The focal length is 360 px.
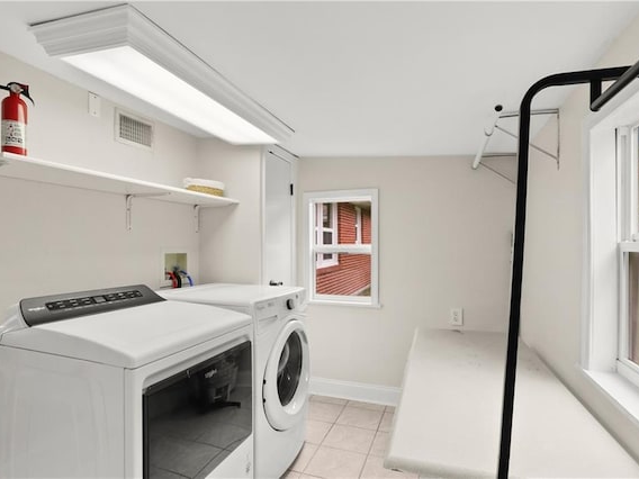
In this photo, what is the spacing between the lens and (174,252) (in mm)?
2592

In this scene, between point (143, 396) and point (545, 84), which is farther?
point (143, 396)

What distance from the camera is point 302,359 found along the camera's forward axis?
2.47 meters

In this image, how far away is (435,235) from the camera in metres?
3.22

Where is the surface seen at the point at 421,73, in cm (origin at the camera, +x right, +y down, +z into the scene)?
(46, -75, 166)

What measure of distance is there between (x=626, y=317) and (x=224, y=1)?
1.92 m

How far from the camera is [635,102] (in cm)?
127

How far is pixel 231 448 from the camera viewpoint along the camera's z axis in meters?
1.69

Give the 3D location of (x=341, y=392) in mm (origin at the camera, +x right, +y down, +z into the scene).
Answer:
(201, 1428, 3393)

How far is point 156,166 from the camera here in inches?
96.1

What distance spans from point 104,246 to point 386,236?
87.9 inches

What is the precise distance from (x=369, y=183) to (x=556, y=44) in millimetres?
2029

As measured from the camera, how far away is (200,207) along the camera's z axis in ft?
9.29

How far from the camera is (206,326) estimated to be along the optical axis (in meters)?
1.54

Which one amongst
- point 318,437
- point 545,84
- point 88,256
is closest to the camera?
point 545,84

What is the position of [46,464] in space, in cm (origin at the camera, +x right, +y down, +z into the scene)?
(-97, 80, 127)

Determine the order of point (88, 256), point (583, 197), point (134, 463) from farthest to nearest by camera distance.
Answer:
point (88, 256), point (583, 197), point (134, 463)

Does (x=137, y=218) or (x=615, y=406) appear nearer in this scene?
(x=615, y=406)

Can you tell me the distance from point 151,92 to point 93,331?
3.87ft

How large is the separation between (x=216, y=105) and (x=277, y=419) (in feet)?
5.82

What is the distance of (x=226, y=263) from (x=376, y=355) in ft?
5.27

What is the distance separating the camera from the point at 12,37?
143 cm
